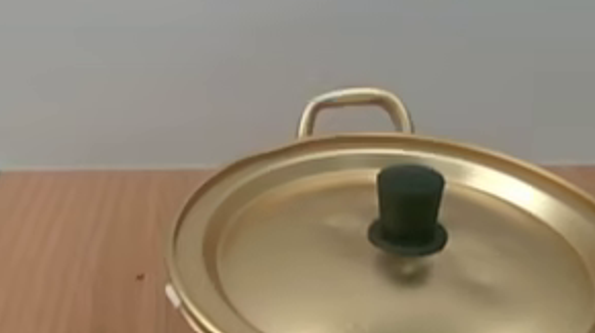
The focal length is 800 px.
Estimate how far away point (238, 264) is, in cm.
28.8
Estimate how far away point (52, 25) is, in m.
0.457
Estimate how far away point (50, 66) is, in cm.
46.9
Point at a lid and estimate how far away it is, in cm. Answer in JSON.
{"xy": [367, 266], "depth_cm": 27.2}
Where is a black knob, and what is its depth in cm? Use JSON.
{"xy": [407, 229], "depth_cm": 27.4}
